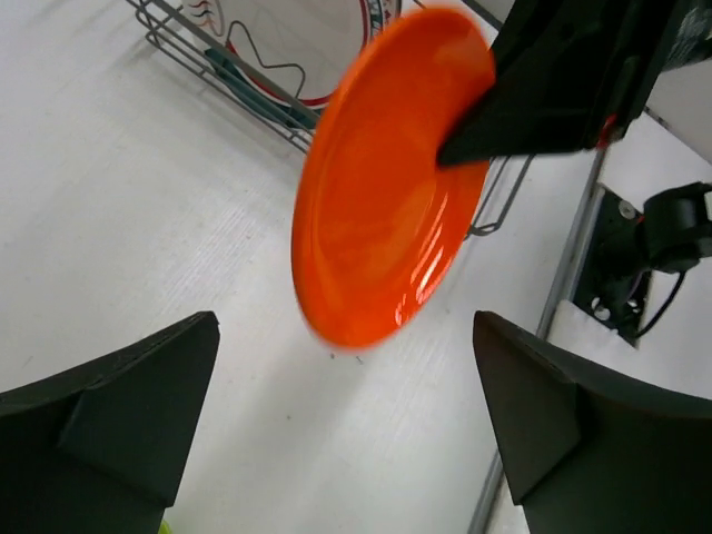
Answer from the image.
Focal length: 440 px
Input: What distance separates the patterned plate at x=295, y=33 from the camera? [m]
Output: The depth of the patterned plate at x=295, y=33 is 0.391 metres.
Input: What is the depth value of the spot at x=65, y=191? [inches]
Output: From the viewpoint of this photo, the spot at x=65, y=191 is 15.1 inches away.
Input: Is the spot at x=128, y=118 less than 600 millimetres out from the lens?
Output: yes
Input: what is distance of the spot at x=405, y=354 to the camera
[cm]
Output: The distance between the lens and the spot at x=405, y=354 is 45.5 centimetres.
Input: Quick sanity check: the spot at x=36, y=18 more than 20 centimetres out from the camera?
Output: yes
